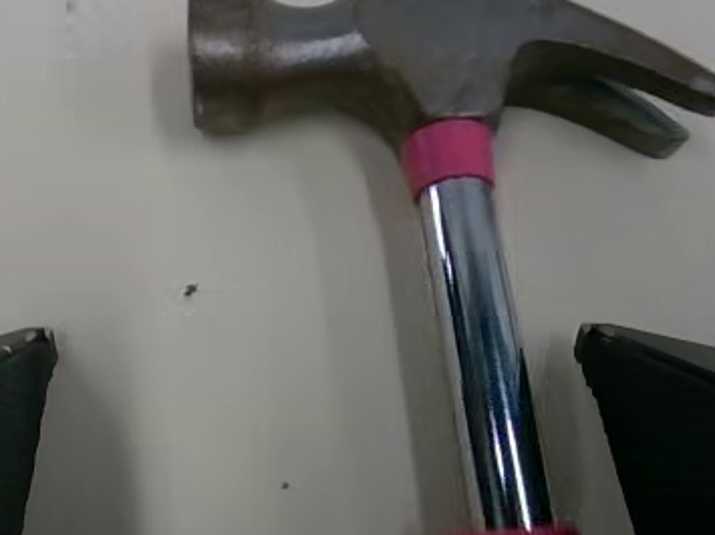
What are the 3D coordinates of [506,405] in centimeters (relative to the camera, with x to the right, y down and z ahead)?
(1.8, 1.7, 9.8)

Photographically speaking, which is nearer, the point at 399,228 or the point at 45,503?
the point at 45,503

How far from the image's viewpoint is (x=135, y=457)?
9.9 centimetres

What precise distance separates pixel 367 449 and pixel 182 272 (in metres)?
0.035

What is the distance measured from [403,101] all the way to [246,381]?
43 millimetres

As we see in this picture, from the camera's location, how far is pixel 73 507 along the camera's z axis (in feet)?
0.313

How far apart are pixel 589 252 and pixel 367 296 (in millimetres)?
33

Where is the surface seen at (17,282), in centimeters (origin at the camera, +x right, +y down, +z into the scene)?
(-4.7, 0.2, 10.5)

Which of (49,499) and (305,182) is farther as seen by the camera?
(305,182)

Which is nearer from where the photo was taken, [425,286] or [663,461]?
[663,461]

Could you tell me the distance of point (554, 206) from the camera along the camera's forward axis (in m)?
0.120

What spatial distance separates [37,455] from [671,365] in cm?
7.5

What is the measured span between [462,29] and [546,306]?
40 mm

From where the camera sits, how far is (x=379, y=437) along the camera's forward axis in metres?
0.103

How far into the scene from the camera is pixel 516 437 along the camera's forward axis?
0.319ft

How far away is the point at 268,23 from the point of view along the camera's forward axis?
0.357 ft

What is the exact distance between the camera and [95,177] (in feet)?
0.370

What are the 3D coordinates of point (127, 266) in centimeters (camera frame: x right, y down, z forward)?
(-3.2, 0.0, 10.8)

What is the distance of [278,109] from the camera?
11.5cm

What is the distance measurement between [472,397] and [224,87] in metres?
0.053

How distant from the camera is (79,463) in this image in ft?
0.320
